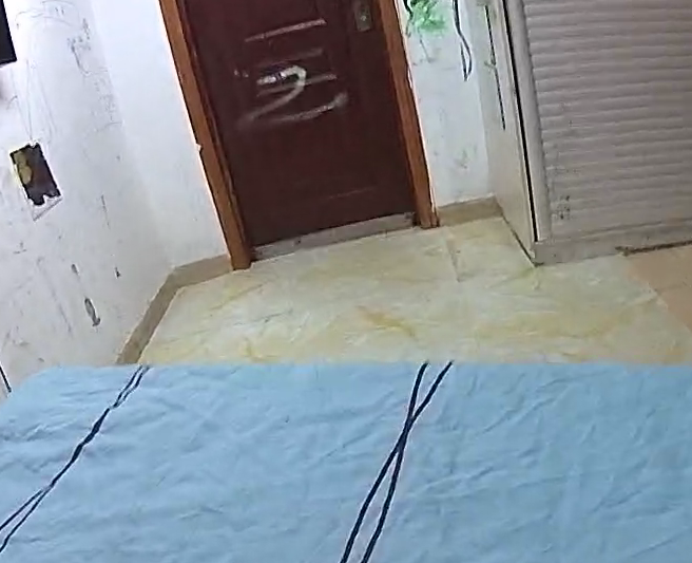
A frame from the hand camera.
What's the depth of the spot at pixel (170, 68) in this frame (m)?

2.55m or so.

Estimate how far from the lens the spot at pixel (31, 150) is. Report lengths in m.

That's 1.85m.

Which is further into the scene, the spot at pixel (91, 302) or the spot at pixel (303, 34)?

That would be the spot at pixel (303, 34).

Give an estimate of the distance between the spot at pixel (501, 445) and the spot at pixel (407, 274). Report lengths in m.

2.12m

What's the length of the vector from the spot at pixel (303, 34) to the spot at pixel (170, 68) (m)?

About 0.56m apart.

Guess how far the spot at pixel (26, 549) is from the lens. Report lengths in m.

The camera is 0.29m from the spot at pixel (26, 549).

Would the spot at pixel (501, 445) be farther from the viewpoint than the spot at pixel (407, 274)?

No

